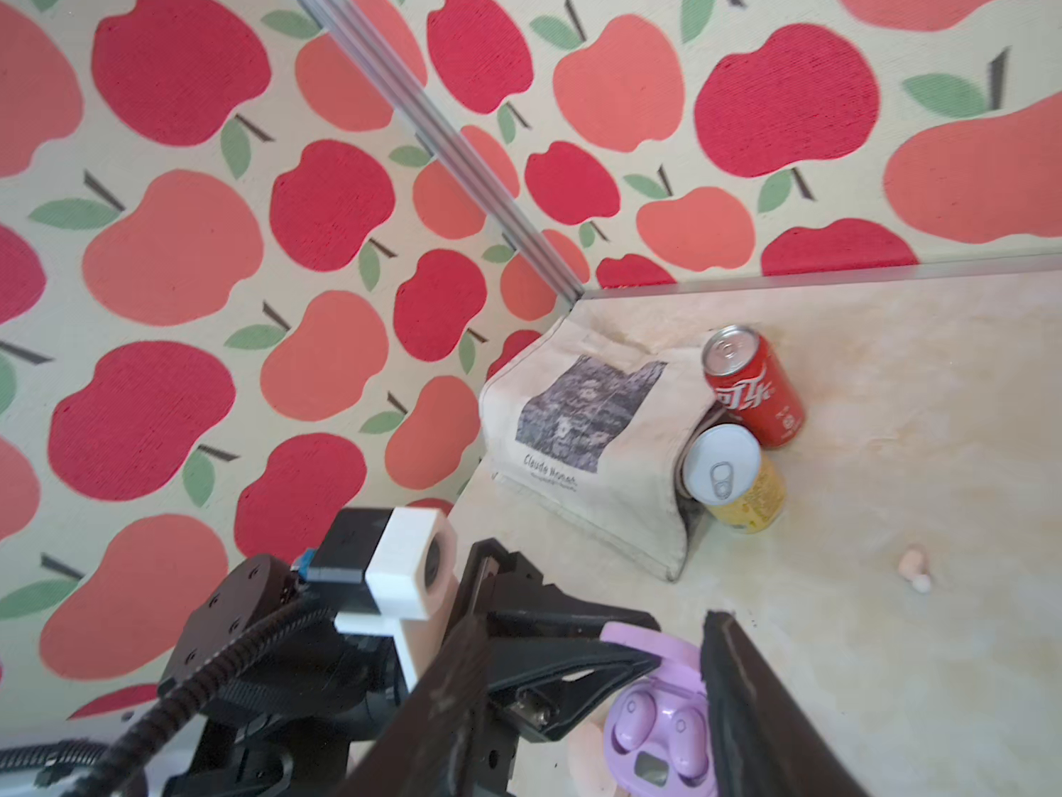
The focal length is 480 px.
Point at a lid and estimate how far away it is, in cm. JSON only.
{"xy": [721, 465], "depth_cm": 43.4}
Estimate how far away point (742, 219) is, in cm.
61.8
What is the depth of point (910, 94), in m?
0.420
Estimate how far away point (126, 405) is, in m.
0.561
